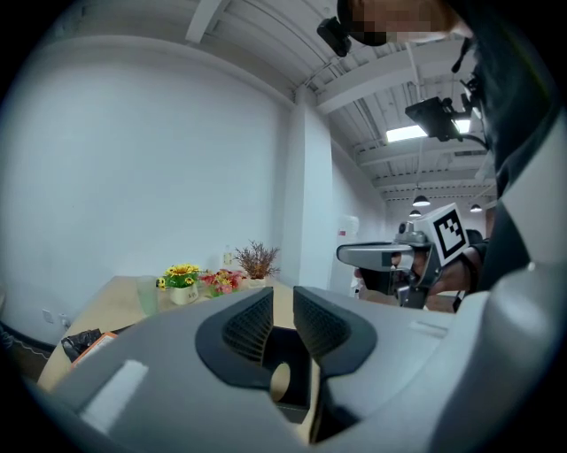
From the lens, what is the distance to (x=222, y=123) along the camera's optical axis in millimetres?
896

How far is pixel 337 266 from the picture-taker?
1587 mm

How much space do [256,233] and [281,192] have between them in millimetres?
478

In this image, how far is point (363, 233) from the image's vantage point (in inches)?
114.57

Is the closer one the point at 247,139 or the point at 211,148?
the point at 211,148

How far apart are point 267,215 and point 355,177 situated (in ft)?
8.102

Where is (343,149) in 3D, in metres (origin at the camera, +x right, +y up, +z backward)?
(1.117, 1.424, -2.173)

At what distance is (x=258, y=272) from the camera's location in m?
0.676

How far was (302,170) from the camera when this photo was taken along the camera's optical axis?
3.945 feet

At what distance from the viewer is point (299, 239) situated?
1.169m

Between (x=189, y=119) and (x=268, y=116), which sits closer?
(x=189, y=119)

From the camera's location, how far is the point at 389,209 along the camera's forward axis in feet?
13.900

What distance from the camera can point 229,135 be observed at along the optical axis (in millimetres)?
944

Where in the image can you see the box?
(289,351)

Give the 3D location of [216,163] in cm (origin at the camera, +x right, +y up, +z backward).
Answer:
(-50.2, 46.8, -89.3)

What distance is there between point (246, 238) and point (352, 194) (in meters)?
2.333

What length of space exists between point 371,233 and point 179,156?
416.0cm

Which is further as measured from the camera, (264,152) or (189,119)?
(264,152)
